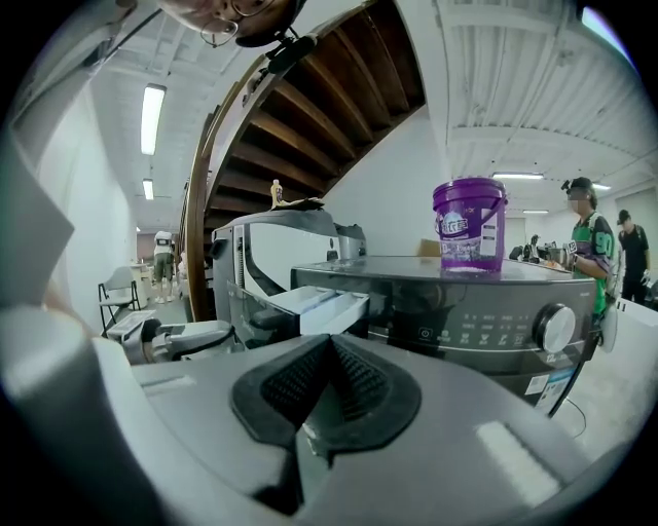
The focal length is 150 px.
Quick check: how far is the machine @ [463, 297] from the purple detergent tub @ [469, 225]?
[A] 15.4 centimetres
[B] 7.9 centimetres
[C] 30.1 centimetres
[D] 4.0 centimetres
[A] 15.4 centimetres
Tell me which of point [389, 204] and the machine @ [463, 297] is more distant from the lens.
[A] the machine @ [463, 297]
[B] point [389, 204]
[B] point [389, 204]
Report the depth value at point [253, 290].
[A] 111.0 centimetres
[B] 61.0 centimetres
[B] 61.0 centimetres
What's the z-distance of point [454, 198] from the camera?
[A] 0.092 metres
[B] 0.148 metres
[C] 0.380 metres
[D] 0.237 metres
[D] 0.237 metres
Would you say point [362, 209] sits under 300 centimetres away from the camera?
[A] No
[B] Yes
[B] Yes
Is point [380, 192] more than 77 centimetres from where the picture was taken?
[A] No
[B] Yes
[B] Yes
